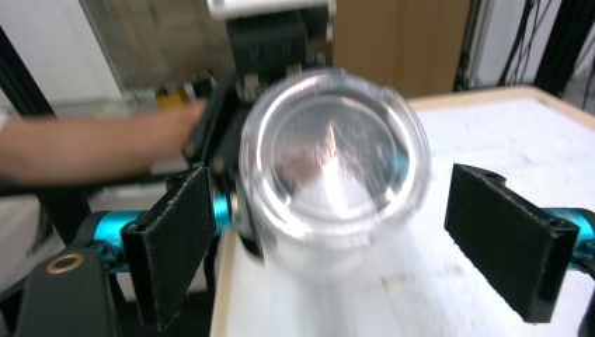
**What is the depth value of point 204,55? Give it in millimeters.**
around 2463 millimeters

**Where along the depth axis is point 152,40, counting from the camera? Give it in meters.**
around 2.36 meters

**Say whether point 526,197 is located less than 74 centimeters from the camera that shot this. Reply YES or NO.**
YES

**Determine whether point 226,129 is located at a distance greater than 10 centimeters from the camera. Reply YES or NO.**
YES

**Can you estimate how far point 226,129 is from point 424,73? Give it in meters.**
around 1.91 meters

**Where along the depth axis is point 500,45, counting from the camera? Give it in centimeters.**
around 176 centimeters

